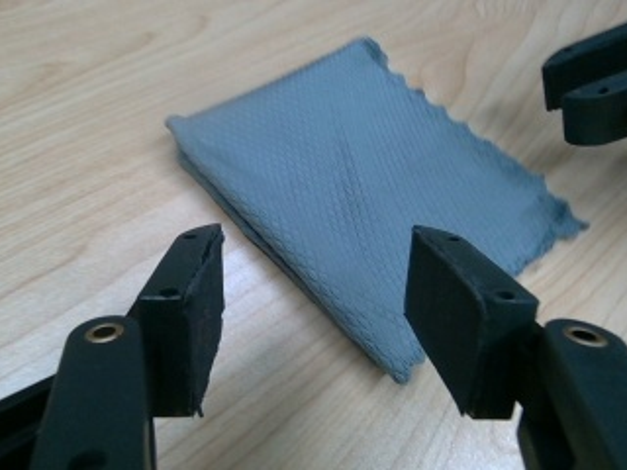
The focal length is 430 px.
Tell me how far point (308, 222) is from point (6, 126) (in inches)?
4.89

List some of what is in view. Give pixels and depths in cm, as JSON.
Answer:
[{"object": "cloth", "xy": [349, 185], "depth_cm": 17.5}]

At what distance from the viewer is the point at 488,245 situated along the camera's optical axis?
171mm

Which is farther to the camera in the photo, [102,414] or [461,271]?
[461,271]

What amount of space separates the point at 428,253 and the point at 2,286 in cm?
12.3

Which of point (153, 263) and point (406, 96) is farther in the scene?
point (406, 96)

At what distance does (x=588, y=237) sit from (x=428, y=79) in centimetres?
10.9

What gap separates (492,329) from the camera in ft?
0.235

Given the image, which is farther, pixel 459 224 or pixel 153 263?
pixel 459 224

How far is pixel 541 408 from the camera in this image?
0.068m

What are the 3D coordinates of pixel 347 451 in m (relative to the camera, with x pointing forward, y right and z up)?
(0.118, 0.009, -0.060)

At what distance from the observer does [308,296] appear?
14.3cm

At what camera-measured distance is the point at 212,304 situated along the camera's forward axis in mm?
87

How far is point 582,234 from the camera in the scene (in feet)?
0.615

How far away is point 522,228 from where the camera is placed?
178 millimetres

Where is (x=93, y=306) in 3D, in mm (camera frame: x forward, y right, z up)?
(125, -68, -22)

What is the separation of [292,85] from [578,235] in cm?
14.0

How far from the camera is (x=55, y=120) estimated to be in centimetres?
16.3
